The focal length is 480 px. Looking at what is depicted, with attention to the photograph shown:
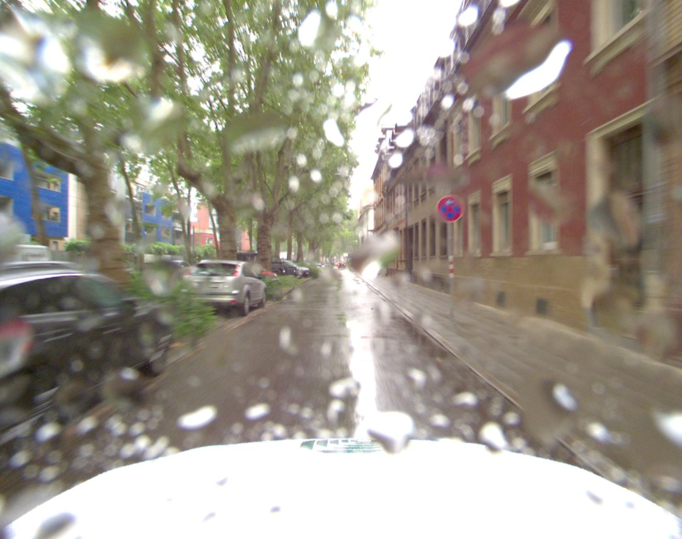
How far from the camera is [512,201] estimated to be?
39.9 ft

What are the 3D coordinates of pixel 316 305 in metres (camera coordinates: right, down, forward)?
(-0.80, 1.15, 15.73)

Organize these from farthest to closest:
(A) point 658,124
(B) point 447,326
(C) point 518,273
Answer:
(C) point 518,273
(B) point 447,326
(A) point 658,124

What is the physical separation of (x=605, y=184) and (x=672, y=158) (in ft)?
6.64

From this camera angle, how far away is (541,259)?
1044 centimetres

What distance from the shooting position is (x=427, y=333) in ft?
32.0

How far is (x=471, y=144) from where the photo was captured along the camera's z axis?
632 inches

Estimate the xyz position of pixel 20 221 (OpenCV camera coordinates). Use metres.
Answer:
(-25.99, -3.86, 38.53)

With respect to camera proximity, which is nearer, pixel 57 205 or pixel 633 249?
pixel 633 249

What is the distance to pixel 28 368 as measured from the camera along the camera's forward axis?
11.7 ft

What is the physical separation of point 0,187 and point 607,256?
41835mm

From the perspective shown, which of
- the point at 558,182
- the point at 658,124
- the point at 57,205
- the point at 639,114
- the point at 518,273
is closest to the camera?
the point at 658,124

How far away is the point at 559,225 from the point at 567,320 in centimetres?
183

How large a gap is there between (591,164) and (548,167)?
1.64 meters

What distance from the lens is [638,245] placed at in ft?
24.5

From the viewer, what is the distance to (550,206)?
421 inches

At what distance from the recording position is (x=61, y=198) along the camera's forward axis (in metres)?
44.4

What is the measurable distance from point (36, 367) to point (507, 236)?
11630 mm

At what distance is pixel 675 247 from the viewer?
6139mm

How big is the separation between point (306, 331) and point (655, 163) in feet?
21.7

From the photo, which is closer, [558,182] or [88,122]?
[88,122]

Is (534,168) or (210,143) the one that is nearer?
(534,168)

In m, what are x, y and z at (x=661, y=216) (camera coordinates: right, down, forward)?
(4.28, -0.70, 6.49)
